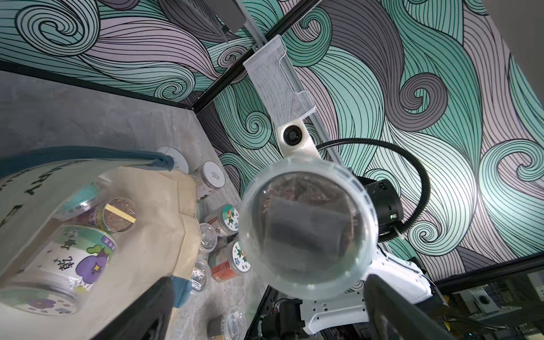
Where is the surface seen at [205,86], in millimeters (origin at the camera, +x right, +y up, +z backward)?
(-261, 339, -793)

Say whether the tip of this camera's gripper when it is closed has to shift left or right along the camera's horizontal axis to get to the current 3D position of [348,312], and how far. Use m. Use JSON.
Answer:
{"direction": "right", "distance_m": 0.185}

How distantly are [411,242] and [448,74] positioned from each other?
0.508 m

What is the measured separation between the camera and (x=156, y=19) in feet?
1.521

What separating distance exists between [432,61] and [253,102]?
595 millimetres

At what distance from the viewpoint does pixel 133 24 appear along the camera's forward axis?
0.444 metres

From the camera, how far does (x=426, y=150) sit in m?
0.604

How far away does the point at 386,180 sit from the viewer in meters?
0.271

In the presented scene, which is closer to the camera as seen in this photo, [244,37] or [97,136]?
[97,136]

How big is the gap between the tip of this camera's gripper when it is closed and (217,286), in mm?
482

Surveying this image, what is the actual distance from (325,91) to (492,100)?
1.500 ft

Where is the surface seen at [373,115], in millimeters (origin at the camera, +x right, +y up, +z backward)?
(353, 183, -643)

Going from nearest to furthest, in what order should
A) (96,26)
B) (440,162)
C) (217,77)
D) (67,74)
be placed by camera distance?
(96,26), (67,74), (440,162), (217,77)

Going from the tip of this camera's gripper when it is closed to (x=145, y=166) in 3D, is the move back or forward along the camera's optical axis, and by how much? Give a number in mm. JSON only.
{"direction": "forward", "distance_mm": 116}

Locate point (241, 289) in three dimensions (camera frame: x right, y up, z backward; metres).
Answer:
(-0.081, -0.320, -0.564)

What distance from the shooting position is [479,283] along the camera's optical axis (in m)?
0.592

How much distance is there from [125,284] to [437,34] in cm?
93.6

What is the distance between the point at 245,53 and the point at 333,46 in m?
0.327

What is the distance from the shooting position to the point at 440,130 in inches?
22.97

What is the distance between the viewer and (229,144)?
33.79 inches

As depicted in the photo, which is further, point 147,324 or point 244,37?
point 244,37

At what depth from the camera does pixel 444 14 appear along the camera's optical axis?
53.8cm

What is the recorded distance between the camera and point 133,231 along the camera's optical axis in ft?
1.085

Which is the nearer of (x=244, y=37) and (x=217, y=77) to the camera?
(x=244, y=37)

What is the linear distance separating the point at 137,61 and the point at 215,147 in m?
0.413

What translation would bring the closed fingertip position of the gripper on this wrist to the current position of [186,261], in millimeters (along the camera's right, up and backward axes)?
(-144, -92, -236)

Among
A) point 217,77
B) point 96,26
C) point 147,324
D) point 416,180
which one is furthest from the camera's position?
point 217,77
